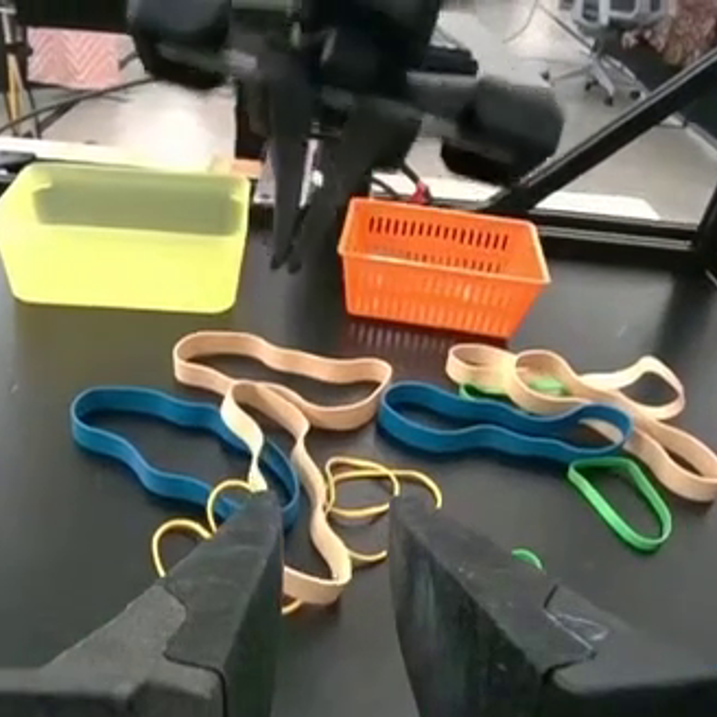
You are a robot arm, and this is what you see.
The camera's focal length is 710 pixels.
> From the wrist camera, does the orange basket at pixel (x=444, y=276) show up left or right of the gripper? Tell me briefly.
Right!
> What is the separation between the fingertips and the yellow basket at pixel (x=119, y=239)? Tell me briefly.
I'd put it at 0.434m.
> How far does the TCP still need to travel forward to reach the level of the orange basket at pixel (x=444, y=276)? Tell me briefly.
0.417m in the pointing direction.
